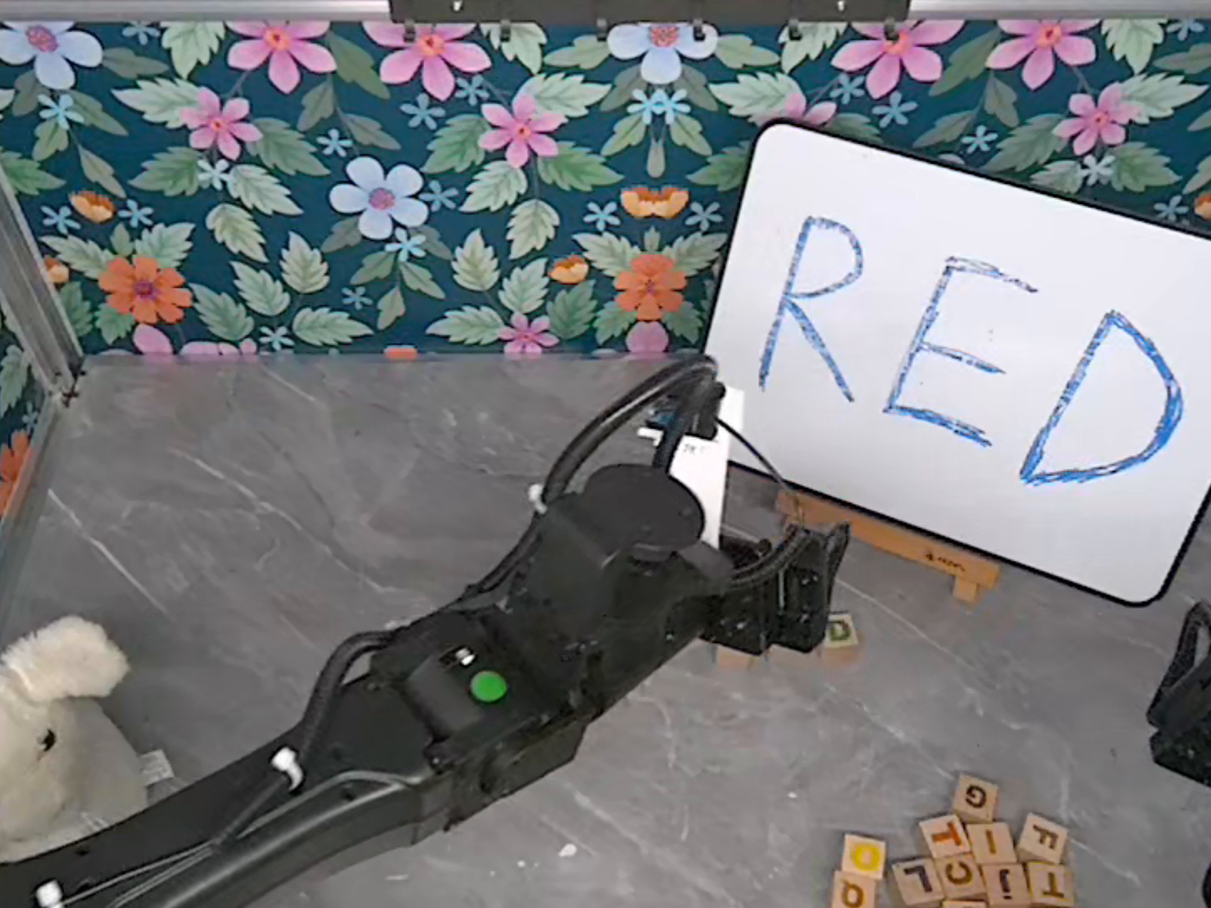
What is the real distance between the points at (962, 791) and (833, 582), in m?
0.336
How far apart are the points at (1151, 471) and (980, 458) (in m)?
0.126
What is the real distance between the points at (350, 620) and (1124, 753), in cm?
63.8
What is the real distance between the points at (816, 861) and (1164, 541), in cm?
36.6
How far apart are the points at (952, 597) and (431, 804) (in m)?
0.663
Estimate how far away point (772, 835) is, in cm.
92.0
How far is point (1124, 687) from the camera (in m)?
0.998
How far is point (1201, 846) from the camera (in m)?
0.908
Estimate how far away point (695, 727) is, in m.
0.977
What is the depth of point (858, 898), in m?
0.860
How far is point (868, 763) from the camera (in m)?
0.959
